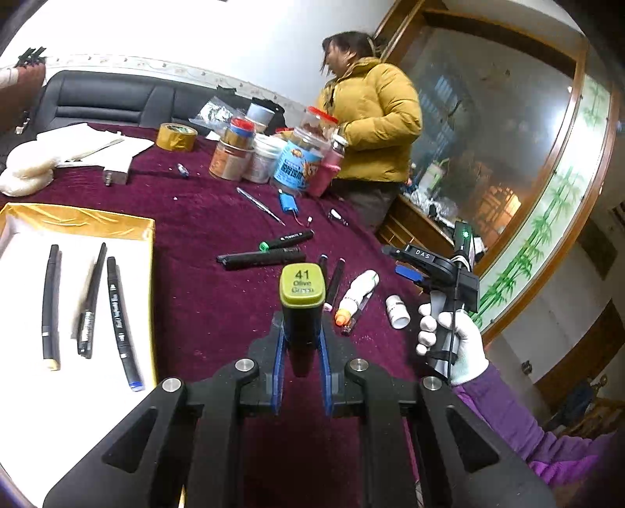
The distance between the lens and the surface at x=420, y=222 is 100.3 centimetres.
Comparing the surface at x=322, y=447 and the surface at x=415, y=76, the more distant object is the surface at x=415, y=76.
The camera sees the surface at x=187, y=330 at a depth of 20.8 centimetres.
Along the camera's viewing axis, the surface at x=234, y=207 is 42.5 centimetres out.
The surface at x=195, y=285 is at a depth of 25.4 centimetres.
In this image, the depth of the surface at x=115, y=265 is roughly 19.5 centimetres.
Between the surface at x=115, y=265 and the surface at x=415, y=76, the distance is 180.8 centimetres.
